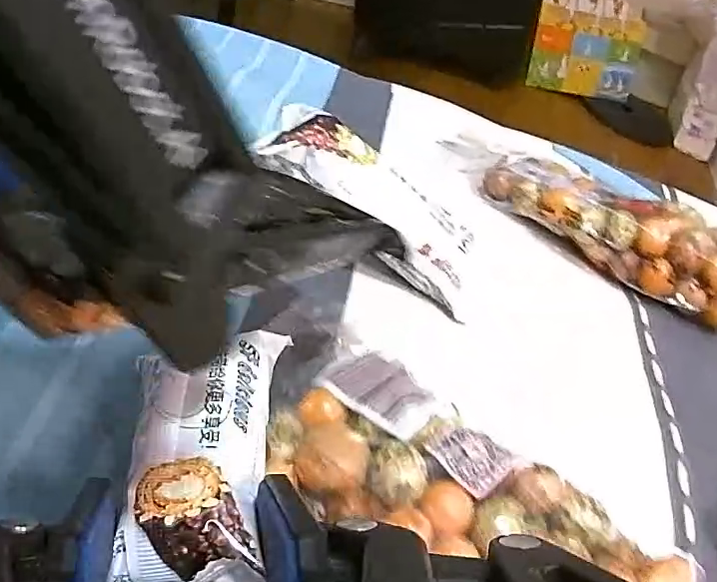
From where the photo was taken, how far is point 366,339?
261mm

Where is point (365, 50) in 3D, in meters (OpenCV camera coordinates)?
(0.030, -0.489, 1.474)

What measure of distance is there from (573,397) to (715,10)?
151.6cm

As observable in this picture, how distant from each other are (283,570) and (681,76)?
1.78 m

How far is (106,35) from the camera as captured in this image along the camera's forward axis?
0.07 meters

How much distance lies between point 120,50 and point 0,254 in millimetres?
77

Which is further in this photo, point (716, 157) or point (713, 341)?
point (716, 157)

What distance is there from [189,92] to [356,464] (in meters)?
0.14

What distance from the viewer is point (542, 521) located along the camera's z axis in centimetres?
18.9

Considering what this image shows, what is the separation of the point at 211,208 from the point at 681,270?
0.28 meters

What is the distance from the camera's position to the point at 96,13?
7.0 centimetres

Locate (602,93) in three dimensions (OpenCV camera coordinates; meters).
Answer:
(0.569, -0.441, 1.590)

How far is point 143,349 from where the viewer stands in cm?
23.3

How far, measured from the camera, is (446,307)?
0.28 meters

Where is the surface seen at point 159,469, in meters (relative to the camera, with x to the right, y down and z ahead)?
(-0.036, 0.033, 0.131)

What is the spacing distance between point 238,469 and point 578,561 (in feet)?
0.22

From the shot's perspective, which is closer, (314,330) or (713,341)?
(314,330)

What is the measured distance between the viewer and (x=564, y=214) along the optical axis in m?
0.32

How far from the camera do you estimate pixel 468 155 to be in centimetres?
37.7

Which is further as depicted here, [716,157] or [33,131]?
[716,157]

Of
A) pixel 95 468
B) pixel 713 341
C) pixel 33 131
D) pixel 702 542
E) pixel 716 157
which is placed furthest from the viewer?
pixel 716 157

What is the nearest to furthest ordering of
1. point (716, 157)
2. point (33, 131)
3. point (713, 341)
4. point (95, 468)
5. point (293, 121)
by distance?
point (33, 131) < point (95, 468) < point (293, 121) < point (713, 341) < point (716, 157)

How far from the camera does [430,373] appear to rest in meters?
0.26
